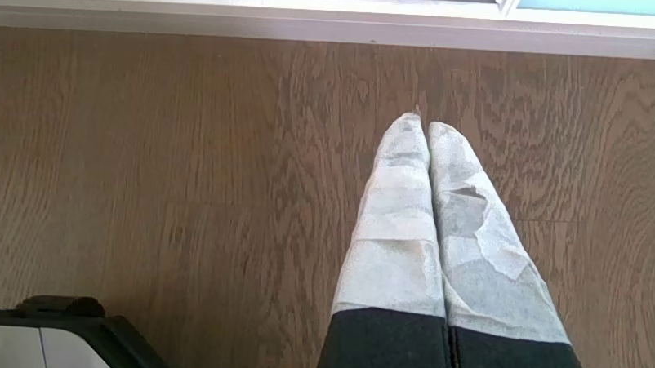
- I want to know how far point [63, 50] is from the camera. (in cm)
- 70.2 cm from the camera.
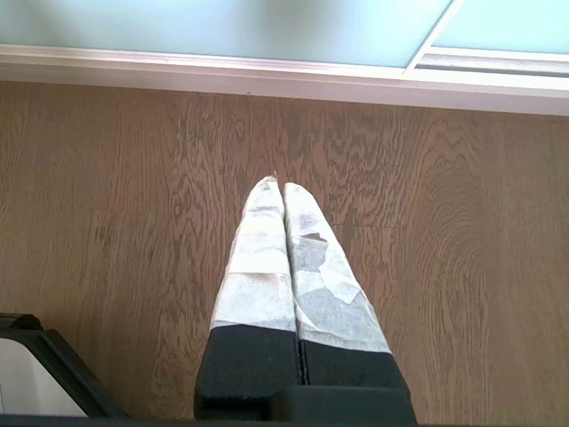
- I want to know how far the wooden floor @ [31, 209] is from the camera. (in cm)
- 61.1 cm from the camera.
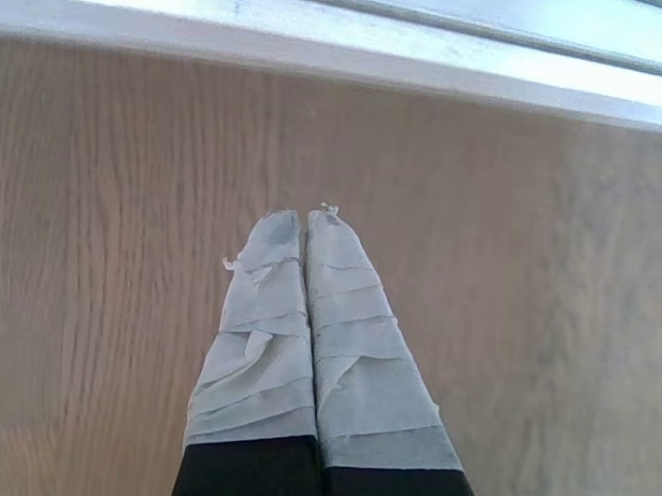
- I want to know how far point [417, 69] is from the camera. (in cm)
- 36.2 cm from the camera.
